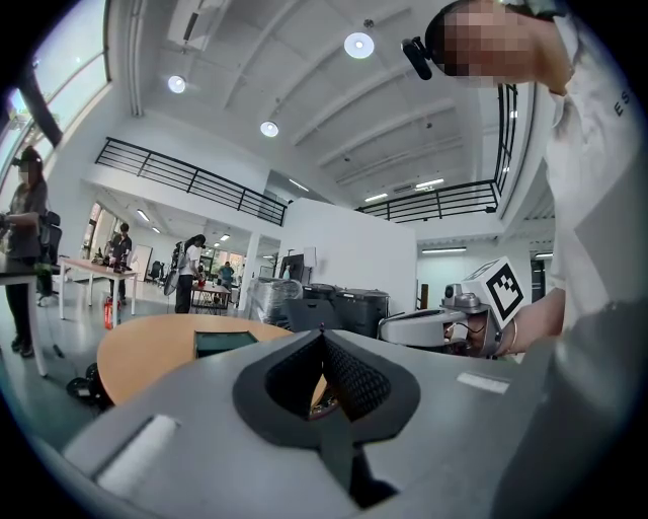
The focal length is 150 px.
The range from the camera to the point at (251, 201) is 4.43 m.
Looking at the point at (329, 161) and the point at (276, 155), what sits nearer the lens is the point at (276, 155).
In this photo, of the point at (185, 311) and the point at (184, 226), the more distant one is the point at (184, 226).
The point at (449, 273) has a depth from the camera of 3.52 m.
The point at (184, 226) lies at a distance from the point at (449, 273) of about 8.68 m.
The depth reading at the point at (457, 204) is 3.05 m.
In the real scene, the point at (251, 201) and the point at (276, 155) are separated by 2.13 m, point to point.
